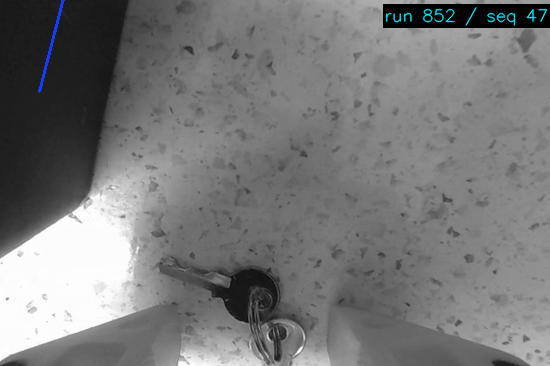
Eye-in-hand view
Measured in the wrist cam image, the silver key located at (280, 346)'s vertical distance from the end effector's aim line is 0.5cm down.
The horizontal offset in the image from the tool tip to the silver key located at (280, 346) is 0.7cm to the right.
